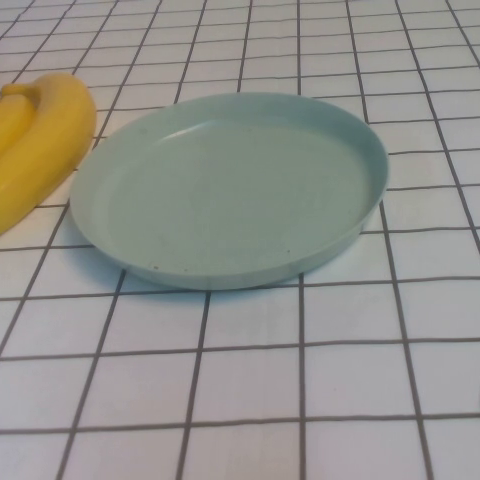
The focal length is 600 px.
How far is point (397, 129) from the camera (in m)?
0.458
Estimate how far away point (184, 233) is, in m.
0.367
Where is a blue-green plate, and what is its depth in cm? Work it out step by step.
Position in the image: (231, 189)
Edges: (70, 191), (383, 191)
Span in pixels = 383 − 70 = 313 px
Real span ≈ 19.2 cm
Depth = focal length × real span / span in pixels = 600 × 19.2 / 313 = 36.8 cm
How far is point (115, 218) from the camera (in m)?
0.380
